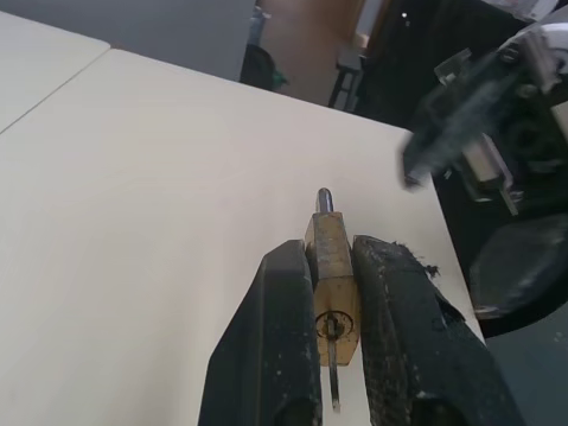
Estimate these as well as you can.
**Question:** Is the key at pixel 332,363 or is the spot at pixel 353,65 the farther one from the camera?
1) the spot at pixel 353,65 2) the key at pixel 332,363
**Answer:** 1) the spot at pixel 353,65

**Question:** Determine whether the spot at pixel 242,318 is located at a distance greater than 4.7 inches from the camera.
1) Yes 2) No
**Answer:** 2) No

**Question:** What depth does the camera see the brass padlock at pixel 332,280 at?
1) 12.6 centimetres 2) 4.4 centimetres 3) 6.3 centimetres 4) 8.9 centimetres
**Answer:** 4) 8.9 centimetres

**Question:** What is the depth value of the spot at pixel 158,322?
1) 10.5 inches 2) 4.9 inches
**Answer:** 1) 10.5 inches

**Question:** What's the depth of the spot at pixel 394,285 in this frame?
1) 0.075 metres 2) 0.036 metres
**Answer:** 1) 0.075 metres

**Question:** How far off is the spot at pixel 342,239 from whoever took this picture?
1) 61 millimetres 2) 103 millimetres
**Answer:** 2) 103 millimetres

